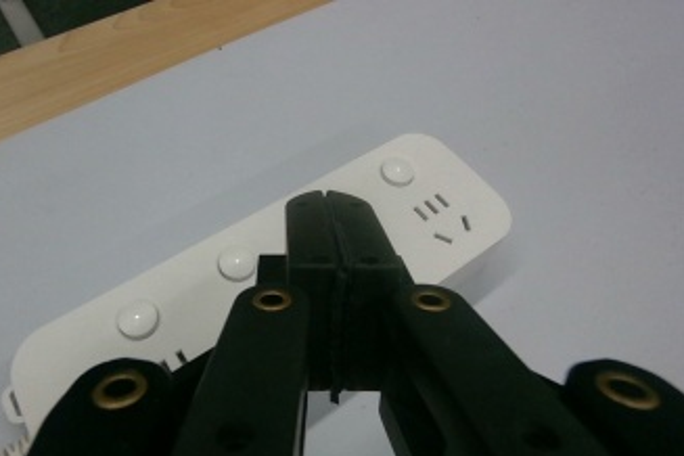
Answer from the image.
1. For a two-finger grasp, how wide is the round white button at x=139, y=314 in millimetres? Format: JSON
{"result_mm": 14}
2. How far is the round white button at x=139, y=314 from me, looking through this camera in millimetres? Format: JSON
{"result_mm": 164}
